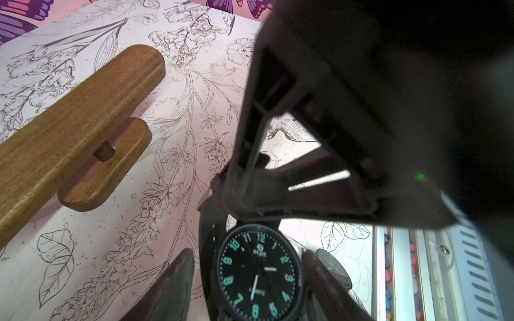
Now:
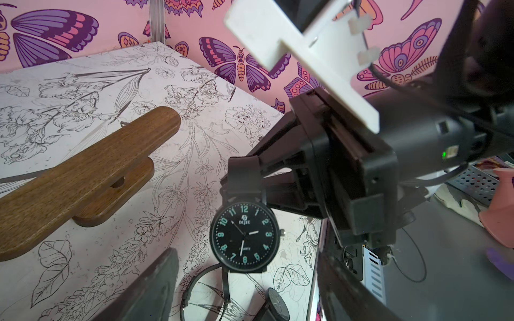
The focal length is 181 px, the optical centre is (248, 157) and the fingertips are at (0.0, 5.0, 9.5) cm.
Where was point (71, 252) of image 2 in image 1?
[73, 242]
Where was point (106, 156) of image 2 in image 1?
[67, 120]
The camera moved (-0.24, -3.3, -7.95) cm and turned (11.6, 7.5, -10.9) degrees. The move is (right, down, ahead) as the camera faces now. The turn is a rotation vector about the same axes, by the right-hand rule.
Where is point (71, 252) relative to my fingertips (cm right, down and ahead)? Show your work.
Match in image 1: (73, 242)
Lens distortion: small
Corrected for the turn = (73, 242) rotated by (-11.6, -7.5, 10.9) degrees = (-29, 262)
Disparity in x = -29 - 71 = -100 px
Pixels from centre = -29 - 248 = -277 px
Depth = (focal length · move right - pixels from centre · move ahead) / disparity = (181 · (-0.24) - (-277) · (-7.95)) / (-100) = (-43.44 - 2202.15) / (-100) = -2245.59 / (-100) = 22.5 cm
Right of the camera ≈ -22.0 cm
Down from the camera ≈ 11.2 cm
From the fingertips = (right, down, depth) - fingertips = (-22.0, 11.2, 22.5) - (0.0, 5.0, 9.5) = (-22.0, 6.2, 13.0) cm
Between the fingers? no
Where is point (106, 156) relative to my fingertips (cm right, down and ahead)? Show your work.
Match in image 1: (67, 120)
Lens distortion: small
Corrected for the turn = (67, 120) rotated by (-11.6, -7.5, 10.9) degrees = (31, 115)
Disparity in x = 31 - 106 = -75 px
Pixels from centre = 31 - 248 = -217 px
Depth = (focal length · move right - pixels from centre · move ahead) / disparity = (181 · (-0.24) - (-217) · (-7.95)) / (-75) = (-43.44 - 1725.15) / (-75) = -1768.59 / (-75) = 23.6 cm
Right of the camera = (x - centre x) · depth / focal length = (106 - 248) · 23.6 / 181 = -18.5 cm
Down from the camera = (y - centre y) · depth / focal length = (156 - 157) · 23.6 / 181 = -0.1 cm
From the fingertips = (right, down, depth) - fingertips = (-18.5, -0.1, 23.6) - (0.0, 5.0, 9.5) = (-18.5, -5.1, 14.1) cm
Between the fingers? no
